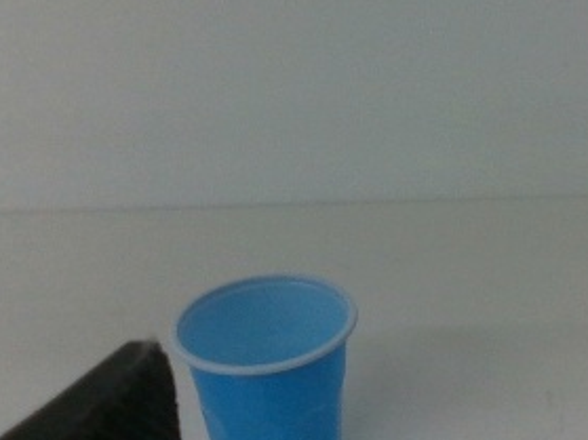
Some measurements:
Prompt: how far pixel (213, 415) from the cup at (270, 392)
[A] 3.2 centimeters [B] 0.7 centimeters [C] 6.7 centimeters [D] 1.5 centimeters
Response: [A] 3.2 centimeters

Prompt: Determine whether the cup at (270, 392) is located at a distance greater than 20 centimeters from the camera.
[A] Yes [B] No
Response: [A] Yes

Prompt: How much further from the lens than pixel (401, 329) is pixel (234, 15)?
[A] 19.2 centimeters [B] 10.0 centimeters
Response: [B] 10.0 centimeters

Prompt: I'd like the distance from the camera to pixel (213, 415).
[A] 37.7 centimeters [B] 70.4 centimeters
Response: [A] 37.7 centimeters

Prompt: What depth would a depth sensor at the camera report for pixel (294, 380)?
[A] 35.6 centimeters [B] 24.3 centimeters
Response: [A] 35.6 centimeters

